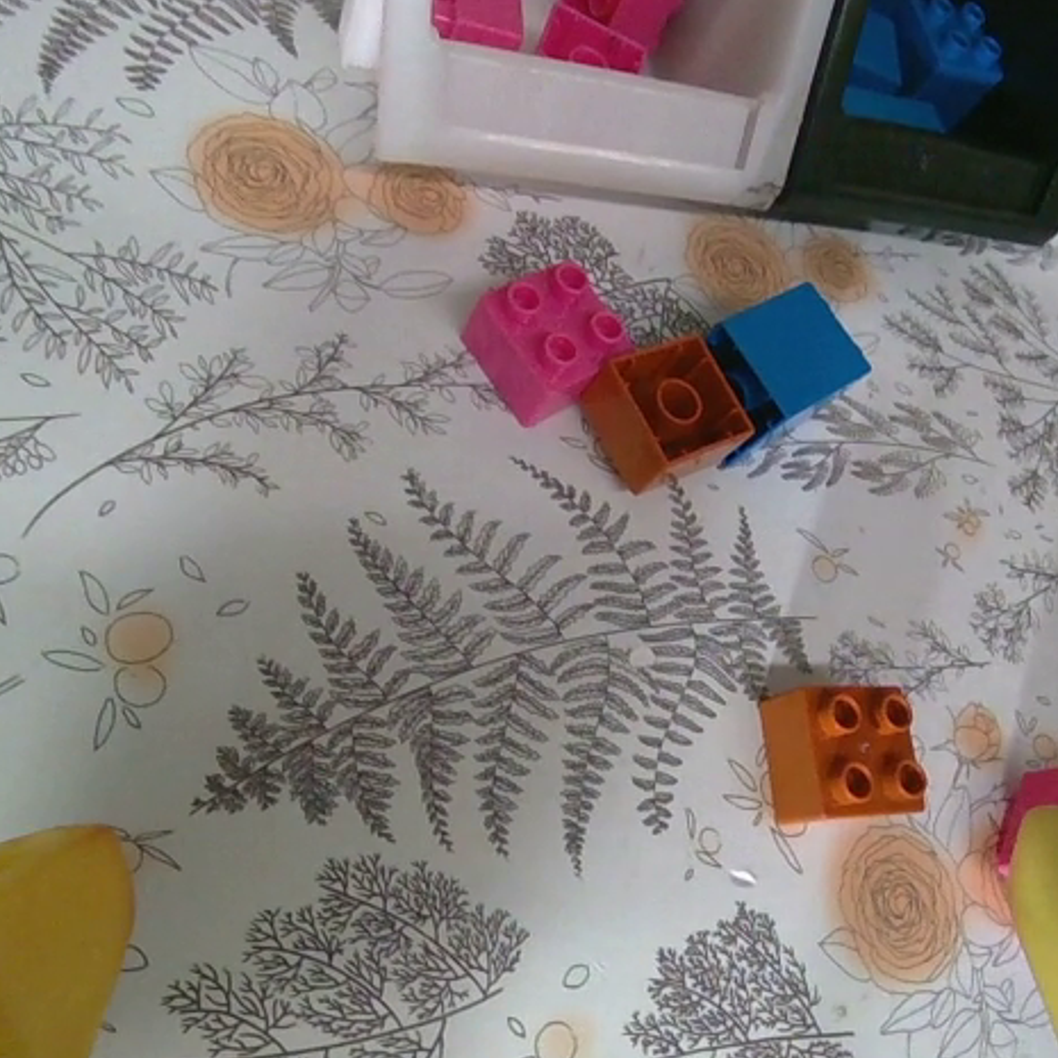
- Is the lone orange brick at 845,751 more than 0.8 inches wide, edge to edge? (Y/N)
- Y
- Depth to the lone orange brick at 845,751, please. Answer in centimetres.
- 21.4 centimetres
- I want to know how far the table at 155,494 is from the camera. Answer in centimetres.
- 19.5 centimetres
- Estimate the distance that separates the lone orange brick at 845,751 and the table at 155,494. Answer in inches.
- 6.7 inches
